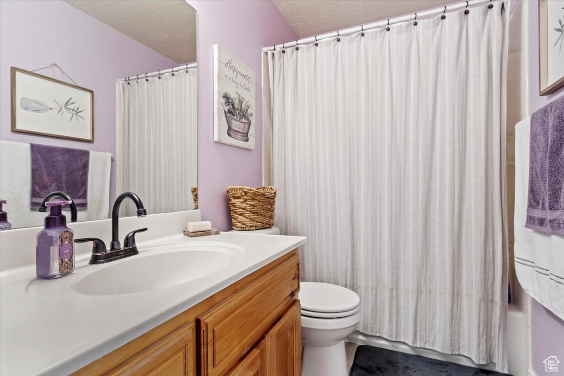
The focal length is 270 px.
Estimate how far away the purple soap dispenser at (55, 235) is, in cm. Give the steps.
Opposite edges: (54, 201), (54, 278)
Physical size ≈ 19.2 cm
Size in the image = 278 - 201 = 77 px
Distance from the camera = focal length × physical size / size in the image = 270 × 19.2 / 77 = 67.3 cm
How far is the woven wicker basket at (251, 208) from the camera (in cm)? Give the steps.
Opposite edges: (228, 208), (275, 208)
Physical size ≈ 26.4 cm
Size in the image = 275 - 228 = 47 px
Distance from the camera = focal length × physical size / size in the image = 270 × 26.4 / 47 = 151.7 cm
